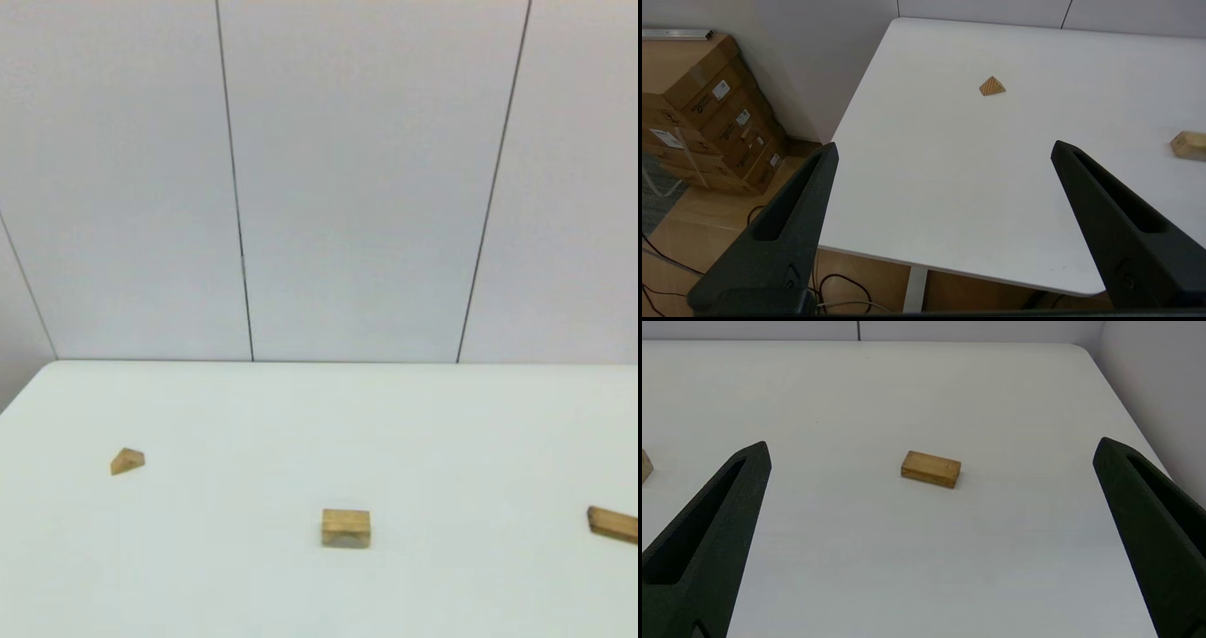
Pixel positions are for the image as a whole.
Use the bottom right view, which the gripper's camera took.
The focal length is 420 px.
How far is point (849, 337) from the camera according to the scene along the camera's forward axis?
0.69 m

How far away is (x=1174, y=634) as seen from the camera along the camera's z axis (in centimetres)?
9.2

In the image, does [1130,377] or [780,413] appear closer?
[780,413]

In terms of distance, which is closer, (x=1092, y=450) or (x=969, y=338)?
(x=1092, y=450)

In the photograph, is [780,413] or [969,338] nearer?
[780,413]

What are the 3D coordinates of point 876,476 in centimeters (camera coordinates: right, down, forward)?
(-5.1, -0.3, 44.0)

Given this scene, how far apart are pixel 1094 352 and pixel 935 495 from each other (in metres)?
0.46

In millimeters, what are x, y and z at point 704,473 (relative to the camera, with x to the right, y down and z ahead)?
(-236, -6, 433)

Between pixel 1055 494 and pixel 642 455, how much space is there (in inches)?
16.82

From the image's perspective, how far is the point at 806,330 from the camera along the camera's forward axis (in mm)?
675

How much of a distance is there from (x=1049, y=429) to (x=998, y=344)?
0.793ft

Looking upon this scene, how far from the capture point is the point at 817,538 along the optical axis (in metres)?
0.38

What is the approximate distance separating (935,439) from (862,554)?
0.18 m

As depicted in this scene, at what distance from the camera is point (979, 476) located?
446 mm

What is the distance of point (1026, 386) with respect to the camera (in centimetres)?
58.9

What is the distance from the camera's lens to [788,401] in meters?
0.54

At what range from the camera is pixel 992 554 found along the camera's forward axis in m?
0.37
